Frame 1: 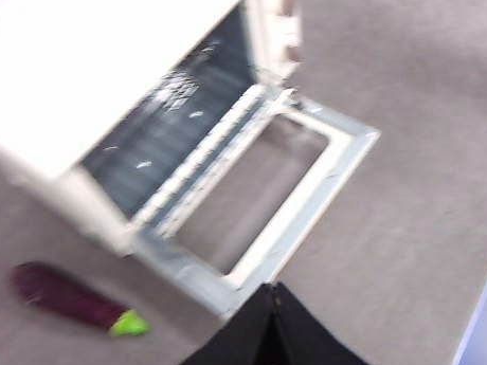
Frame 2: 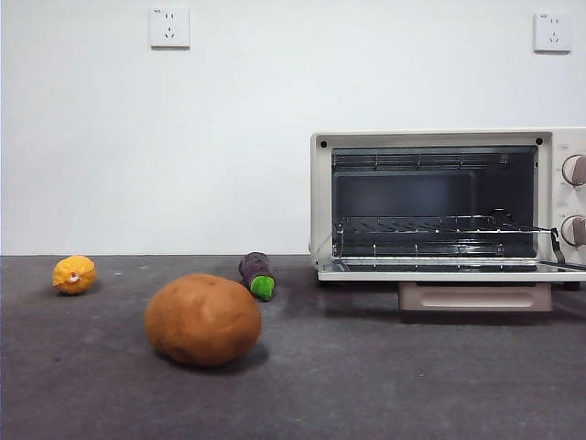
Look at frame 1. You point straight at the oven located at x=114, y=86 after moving 5.7 in left and 0.6 in up.
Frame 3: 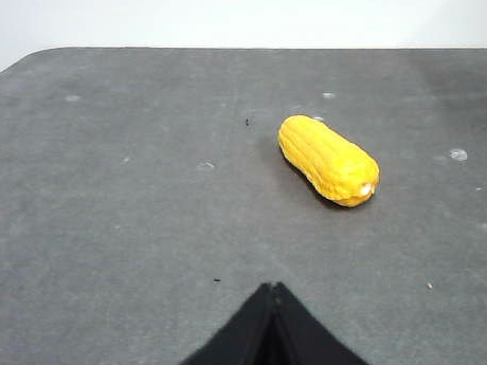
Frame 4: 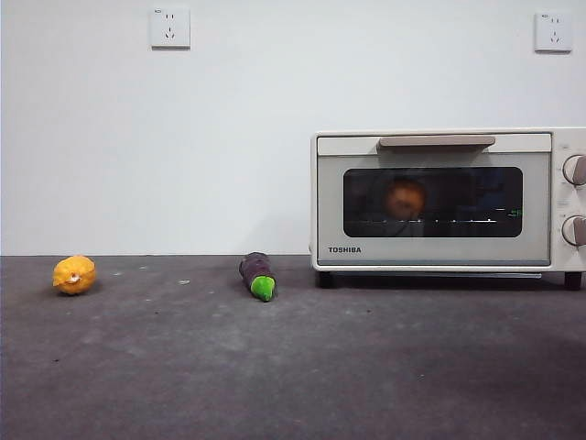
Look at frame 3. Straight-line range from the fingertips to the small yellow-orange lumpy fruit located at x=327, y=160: 10.1 in.
